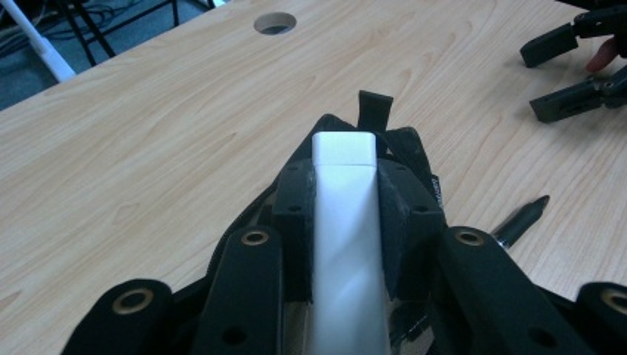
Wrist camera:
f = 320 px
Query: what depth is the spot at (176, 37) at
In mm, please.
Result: It's roughly 362 mm from the lens.
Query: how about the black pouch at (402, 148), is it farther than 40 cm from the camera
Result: No.
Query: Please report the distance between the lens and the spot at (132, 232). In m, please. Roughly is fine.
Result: 0.22 m or so.
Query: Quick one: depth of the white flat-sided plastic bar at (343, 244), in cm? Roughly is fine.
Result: Somewhere near 9 cm.
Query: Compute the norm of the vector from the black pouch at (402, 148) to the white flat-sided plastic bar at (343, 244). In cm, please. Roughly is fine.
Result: They're about 10 cm apart.
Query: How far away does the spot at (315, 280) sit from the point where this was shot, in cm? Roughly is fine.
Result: I'd say 9 cm.
